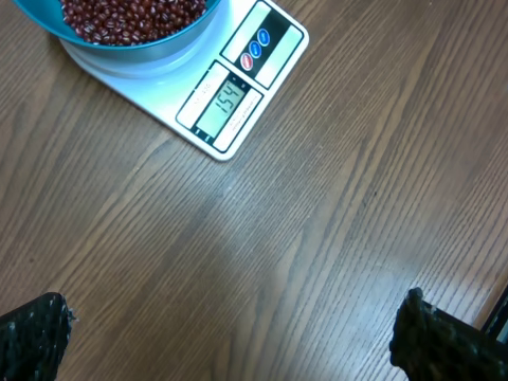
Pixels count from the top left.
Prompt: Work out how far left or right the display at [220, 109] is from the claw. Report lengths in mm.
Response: The side offset from the fingertips to the display at [220, 109] works out to 15 mm to the left.

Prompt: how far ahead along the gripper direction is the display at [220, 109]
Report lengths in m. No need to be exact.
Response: To be level with the display at [220, 109], the gripper must still advance 0.24 m.

